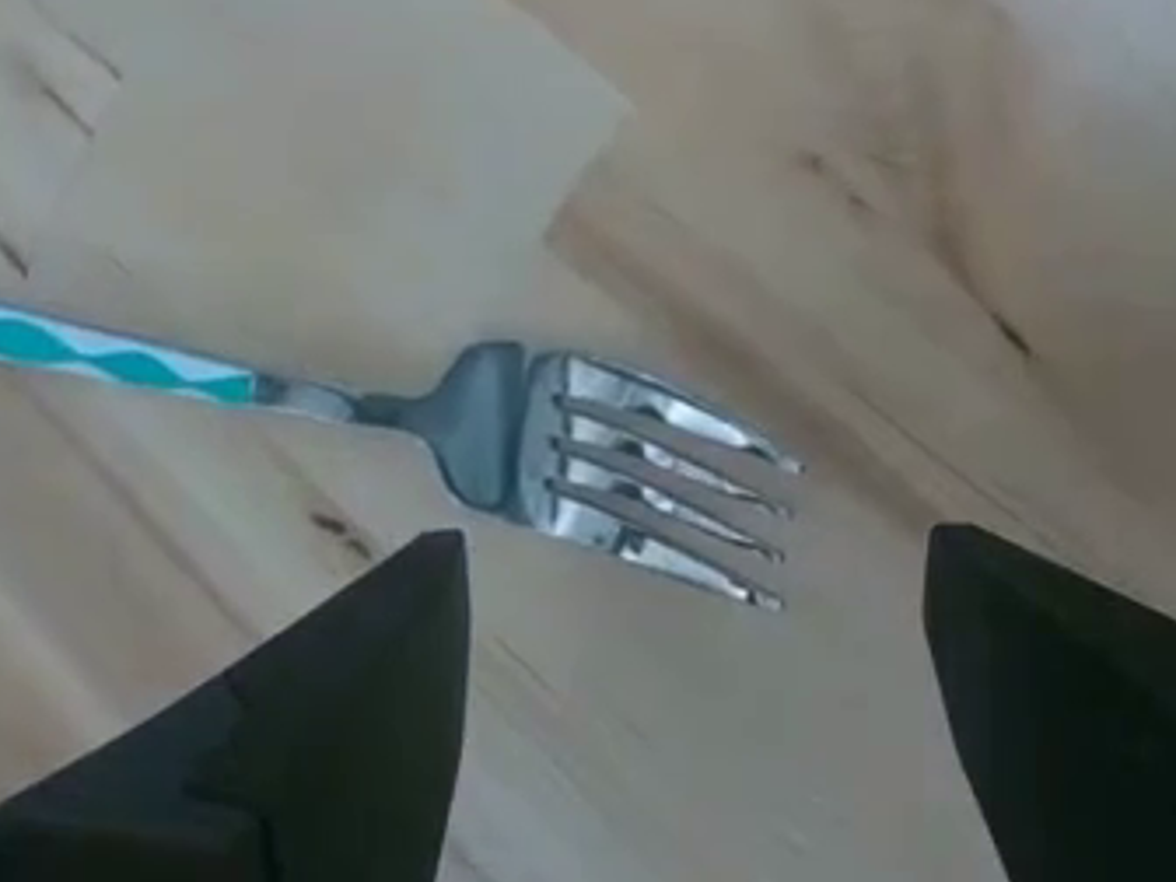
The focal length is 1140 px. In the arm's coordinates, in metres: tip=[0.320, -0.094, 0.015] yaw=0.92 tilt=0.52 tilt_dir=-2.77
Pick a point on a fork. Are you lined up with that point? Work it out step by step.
Fork: pixel (582, 453)
Spot straight below the gripper: (779, 515)
Error right in the picture ~ -0.025 m
Error up in the picture ~ 0.006 m
Picture right, in the arm's axes = (cos(yaw), sin(yaw)) = (cos(0.92), sin(0.92)) = (0.606, 0.796)
Picture up, in the arm's axes = (-sin(yaw), cos(yaw)) = (-0.796, 0.606)
Move = error right * picture right + error up * picture up = -0.025 * (0.606, 0.796) + 0.006 * (-0.796, 0.606) = (-0.020, -0.016) m
New position = tip + move = (0.320, -0.094) + (-0.020, -0.016) = (0.300, -0.110) m
Length of the move = sqrt((-0.020)**2 + (-0.016)**2) = 0.026 m
Lined up (within 0.02 m)? 0.026 >= 0.02, so no
